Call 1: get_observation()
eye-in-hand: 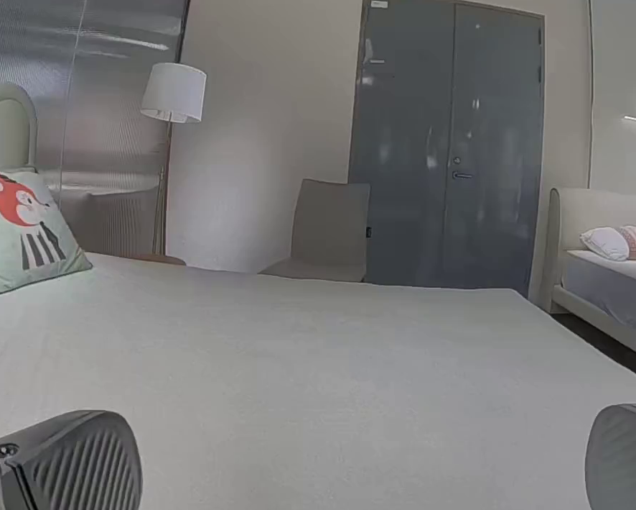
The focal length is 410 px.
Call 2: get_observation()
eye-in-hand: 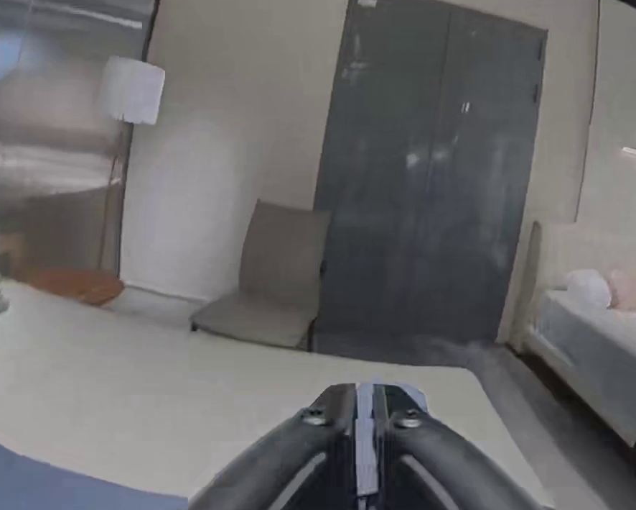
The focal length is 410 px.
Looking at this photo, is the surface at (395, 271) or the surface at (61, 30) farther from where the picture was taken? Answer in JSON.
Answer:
{"value": "surface at (395, 271)"}
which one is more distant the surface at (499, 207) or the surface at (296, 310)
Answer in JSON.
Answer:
{"value": "surface at (499, 207)"}
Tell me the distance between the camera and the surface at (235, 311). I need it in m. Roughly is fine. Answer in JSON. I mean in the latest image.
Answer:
{"value_m": 1.66}
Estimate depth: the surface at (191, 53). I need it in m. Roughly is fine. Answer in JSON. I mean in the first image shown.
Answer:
{"value_m": 2.80}
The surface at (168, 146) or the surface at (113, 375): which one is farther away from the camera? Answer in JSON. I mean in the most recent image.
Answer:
{"value": "surface at (168, 146)"}
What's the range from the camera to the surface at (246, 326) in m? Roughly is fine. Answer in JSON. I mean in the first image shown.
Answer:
{"value_m": 0.90}
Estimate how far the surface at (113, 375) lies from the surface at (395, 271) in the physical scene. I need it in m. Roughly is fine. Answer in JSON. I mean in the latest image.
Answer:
{"value_m": 2.12}
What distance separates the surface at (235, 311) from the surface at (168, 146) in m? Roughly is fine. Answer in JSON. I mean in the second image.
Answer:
{"value_m": 1.52}
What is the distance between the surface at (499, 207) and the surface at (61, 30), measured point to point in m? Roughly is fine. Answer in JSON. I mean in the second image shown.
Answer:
{"value_m": 2.91}
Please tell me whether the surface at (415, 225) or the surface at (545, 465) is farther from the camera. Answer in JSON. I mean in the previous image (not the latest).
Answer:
{"value": "surface at (415, 225)"}
